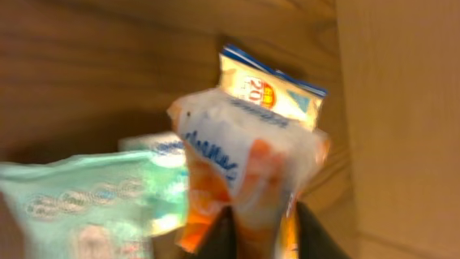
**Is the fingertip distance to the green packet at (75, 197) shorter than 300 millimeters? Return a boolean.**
true

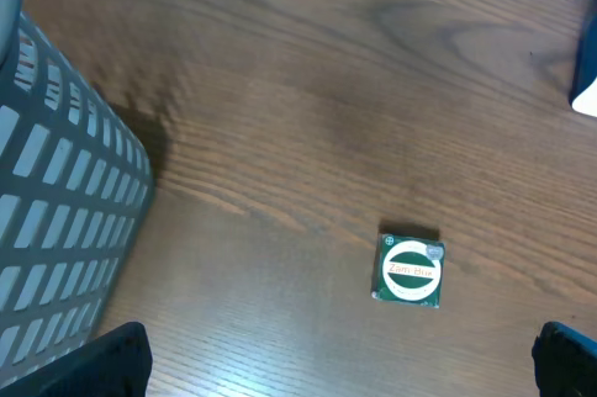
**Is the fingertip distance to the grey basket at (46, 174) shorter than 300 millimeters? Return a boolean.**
true

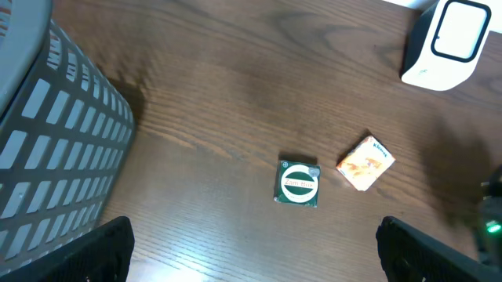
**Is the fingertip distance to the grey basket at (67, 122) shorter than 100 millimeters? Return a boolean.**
false

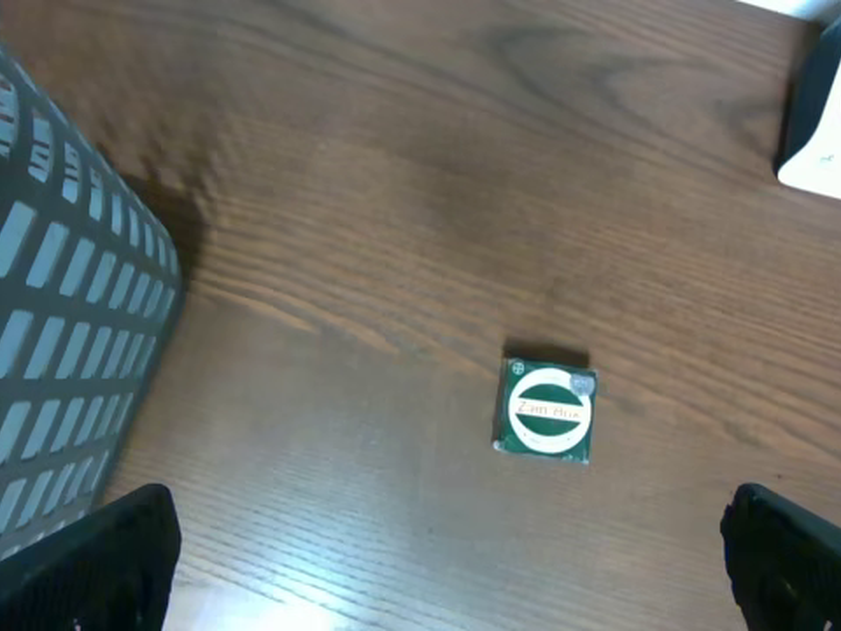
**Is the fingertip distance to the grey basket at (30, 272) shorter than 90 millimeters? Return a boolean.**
false

